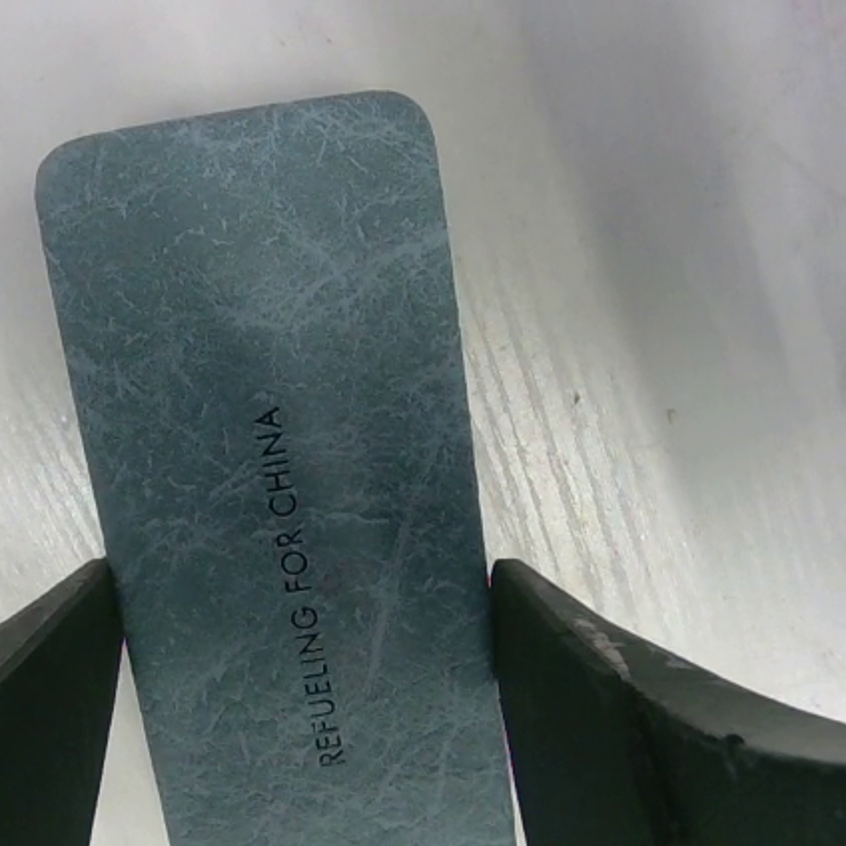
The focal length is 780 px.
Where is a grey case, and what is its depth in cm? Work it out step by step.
Position in the image: (252, 278)
Endpoints: (111, 564), (477, 512)
Apparent span = sqrt((477 - 111)^2 + (564 - 512)^2) = 370 px
Actual span ≈ 6.3 cm
Distance from the camera = focal length * actual span / apparent span = 780 * 6.3 / 370 = 13.3 cm
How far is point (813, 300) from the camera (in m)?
0.160
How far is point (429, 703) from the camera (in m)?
0.137
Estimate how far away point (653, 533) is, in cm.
16.9
